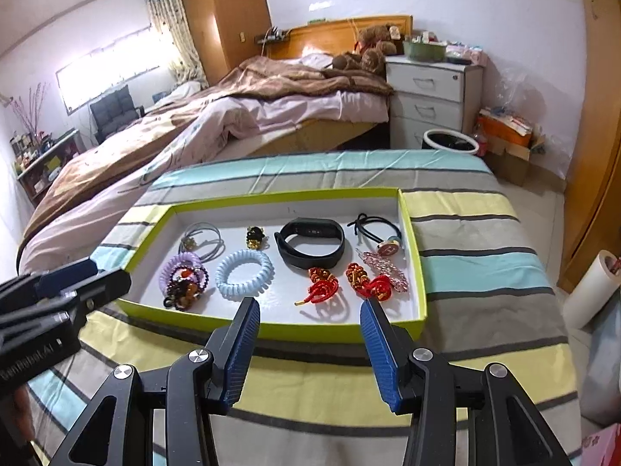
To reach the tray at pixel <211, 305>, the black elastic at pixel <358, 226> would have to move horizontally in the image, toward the left.
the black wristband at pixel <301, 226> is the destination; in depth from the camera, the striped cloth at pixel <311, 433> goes farther
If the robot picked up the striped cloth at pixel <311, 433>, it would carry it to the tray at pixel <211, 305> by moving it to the left in the frame.
